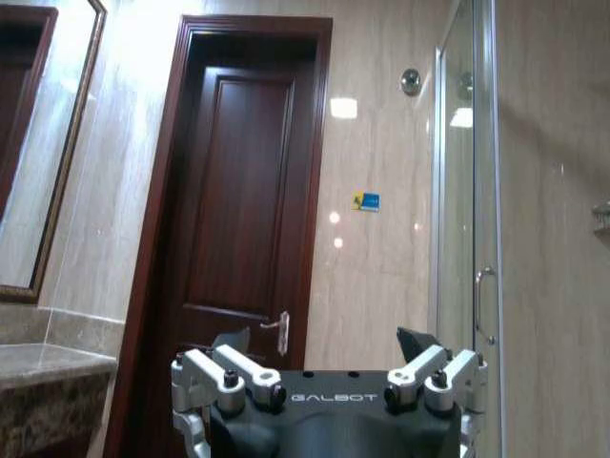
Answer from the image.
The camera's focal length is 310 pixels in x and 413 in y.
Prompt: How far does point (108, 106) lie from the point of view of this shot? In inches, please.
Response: Depth: 64.6 inches.

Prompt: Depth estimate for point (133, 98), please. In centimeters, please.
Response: Looks like 163.5 centimeters.

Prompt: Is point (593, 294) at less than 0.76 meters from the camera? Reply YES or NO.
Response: NO.

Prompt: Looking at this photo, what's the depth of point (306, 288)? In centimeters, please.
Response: Somewhere near 135.4 centimeters.

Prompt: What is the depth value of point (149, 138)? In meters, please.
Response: It's about 1.585 meters away.

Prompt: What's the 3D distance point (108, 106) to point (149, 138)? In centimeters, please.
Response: It comes to 29.0 centimeters.

